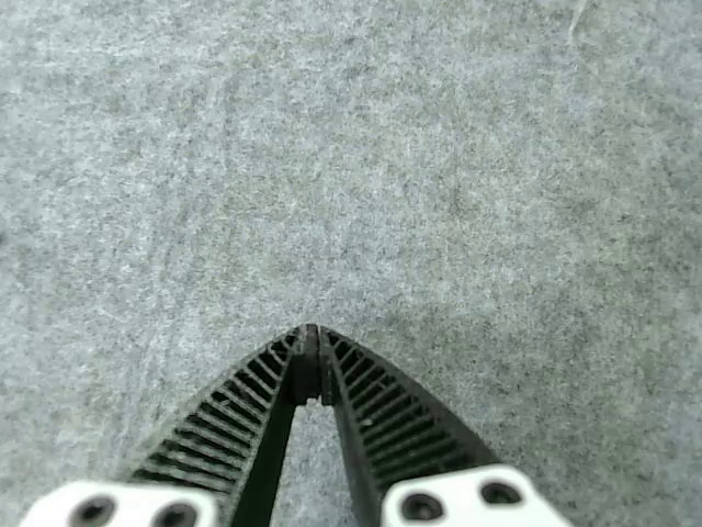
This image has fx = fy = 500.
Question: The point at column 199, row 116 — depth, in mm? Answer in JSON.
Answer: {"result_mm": 182}

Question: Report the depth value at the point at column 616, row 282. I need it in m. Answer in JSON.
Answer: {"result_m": 0.144}

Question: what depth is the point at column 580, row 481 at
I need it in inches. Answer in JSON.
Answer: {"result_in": 5.3}

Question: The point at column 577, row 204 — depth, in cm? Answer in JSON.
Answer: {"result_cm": 15.2}

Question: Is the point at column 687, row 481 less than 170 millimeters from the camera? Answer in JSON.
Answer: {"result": true}

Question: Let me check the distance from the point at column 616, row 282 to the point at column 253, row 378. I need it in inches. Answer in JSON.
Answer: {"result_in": 4.2}

